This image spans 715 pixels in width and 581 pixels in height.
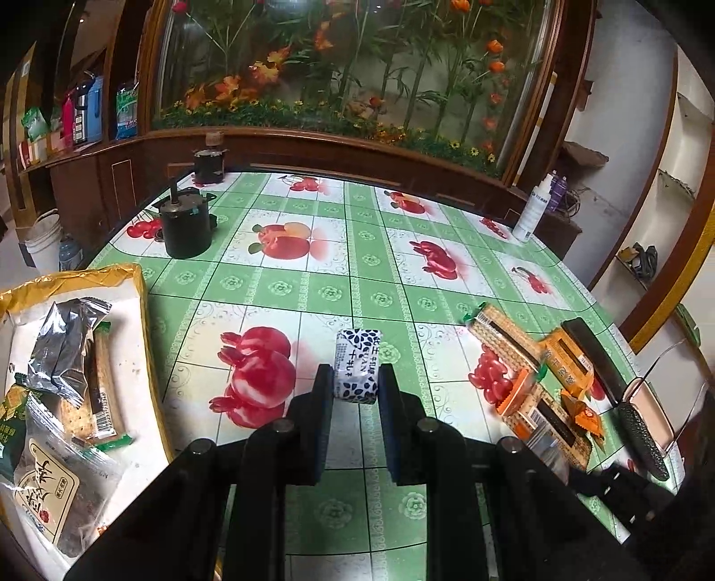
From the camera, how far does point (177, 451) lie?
0.129 m

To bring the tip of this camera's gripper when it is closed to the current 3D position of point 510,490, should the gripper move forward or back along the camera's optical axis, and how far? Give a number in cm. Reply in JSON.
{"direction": "back", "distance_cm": 8.0}

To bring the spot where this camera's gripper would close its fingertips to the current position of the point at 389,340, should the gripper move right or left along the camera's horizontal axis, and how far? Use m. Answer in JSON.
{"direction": "right", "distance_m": 0.031}

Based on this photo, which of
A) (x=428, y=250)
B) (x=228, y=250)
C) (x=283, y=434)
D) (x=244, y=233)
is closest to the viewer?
(x=283, y=434)

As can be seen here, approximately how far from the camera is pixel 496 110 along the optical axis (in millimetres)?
998

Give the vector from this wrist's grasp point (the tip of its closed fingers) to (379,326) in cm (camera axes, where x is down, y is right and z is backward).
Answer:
(-1.1, 2.2, -12.3)

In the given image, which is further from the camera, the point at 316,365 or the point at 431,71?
the point at 431,71

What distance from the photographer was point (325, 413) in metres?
0.091

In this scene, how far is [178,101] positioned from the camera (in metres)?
0.793

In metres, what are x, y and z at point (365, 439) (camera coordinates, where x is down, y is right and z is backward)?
(0.095, 0.007, -0.171)

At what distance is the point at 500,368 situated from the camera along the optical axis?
9.60 inches

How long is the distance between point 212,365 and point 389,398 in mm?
148

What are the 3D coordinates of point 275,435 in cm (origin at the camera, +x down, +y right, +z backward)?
(4.1, -2.4, -7.3)

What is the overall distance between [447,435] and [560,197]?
62.63 inches

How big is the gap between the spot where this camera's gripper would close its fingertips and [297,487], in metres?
0.087

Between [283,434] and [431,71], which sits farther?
[431,71]

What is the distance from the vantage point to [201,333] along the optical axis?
0.659ft

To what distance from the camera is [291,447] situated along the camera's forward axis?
0.241 feet

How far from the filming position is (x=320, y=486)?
141 millimetres

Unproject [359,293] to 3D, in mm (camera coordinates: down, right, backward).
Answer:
(-7, 4, -280)

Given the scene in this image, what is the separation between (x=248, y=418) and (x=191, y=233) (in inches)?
7.88

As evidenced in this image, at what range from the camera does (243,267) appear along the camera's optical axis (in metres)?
0.272

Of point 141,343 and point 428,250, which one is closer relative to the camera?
point 141,343

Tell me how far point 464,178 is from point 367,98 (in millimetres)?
596

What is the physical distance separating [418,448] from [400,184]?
49.69 inches

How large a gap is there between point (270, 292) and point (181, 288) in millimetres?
92

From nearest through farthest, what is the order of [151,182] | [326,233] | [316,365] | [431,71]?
[316,365] < [326,233] < [431,71] < [151,182]
